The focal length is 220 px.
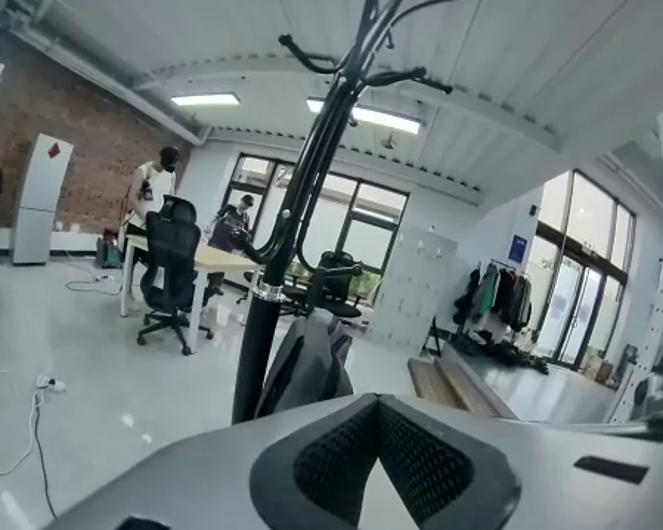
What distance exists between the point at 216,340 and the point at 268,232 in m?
2.65

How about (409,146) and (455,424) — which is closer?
(455,424)

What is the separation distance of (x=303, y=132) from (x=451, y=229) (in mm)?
2958

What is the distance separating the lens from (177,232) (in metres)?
1.48

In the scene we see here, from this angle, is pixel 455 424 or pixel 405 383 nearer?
pixel 455 424

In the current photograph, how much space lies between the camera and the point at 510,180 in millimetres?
2459

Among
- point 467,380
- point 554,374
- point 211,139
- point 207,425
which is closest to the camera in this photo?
point 207,425

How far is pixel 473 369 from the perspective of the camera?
2.08 m

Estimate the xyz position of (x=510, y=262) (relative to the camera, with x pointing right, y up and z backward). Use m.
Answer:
(2.993, 0.114, -3.042)

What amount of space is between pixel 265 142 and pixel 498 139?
3.83 meters

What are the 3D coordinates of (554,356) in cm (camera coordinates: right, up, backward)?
(459.1, -184.9, -299.1)

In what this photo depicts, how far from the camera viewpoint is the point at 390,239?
12.497ft

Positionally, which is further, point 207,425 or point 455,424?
point 207,425

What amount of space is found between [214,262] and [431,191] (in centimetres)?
333.7

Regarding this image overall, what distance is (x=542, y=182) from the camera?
196.6 centimetres

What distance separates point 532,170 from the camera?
1.94 metres

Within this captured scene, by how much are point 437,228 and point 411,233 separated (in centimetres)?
67.1

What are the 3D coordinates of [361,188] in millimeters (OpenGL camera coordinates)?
(509, 1407, -3961)

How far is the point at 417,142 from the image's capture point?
2.73 meters

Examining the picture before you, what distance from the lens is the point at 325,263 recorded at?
3.19 meters

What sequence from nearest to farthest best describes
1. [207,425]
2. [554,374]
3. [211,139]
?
1. [207,425]
2. [554,374]
3. [211,139]

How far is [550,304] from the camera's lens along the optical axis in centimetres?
309.2

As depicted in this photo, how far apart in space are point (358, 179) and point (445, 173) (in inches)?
60.04
